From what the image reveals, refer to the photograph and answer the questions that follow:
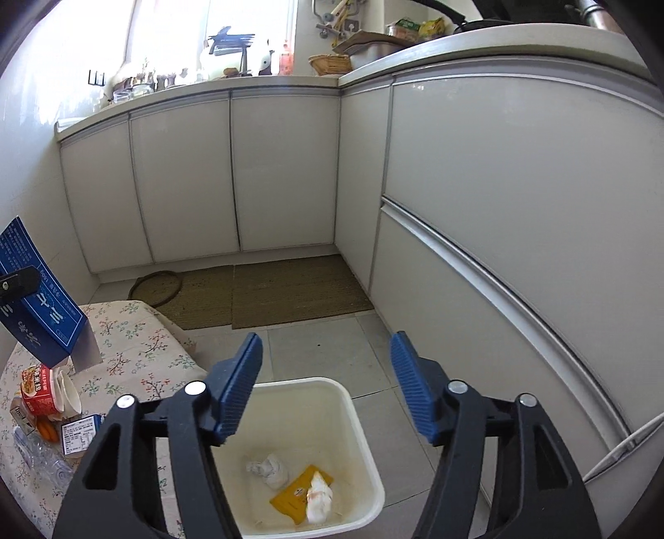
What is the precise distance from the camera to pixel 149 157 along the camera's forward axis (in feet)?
2.298

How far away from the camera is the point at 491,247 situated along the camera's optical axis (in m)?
0.317

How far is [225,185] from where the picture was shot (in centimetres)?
85.8

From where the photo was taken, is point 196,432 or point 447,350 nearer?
point 196,432

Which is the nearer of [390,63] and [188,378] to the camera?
[188,378]

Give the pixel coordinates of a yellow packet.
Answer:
(290,497)

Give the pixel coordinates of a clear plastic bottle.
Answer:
[37,452]

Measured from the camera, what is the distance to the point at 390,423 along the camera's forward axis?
52.6 centimetres

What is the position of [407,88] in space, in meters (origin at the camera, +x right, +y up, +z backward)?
(0.173, 0.401, -0.423)

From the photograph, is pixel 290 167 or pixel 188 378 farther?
pixel 290 167

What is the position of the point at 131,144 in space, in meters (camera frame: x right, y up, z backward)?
(-0.722, 0.481, -0.645)

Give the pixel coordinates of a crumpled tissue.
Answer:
[320,496]

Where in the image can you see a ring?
(155, 286)

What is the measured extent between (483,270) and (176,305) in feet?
3.151

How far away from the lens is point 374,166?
644 millimetres

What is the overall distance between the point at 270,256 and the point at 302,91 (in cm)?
69.4

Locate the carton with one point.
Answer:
[41, 314]

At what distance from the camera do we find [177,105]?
638 mm

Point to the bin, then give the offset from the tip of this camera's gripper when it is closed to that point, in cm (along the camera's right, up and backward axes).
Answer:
(299, 384), offset (-4.1, -12.1, -21.1)

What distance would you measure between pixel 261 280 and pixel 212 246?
25.1cm

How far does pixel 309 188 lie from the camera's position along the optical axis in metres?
0.953

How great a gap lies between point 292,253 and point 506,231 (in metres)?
0.919

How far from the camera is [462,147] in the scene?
0.331m
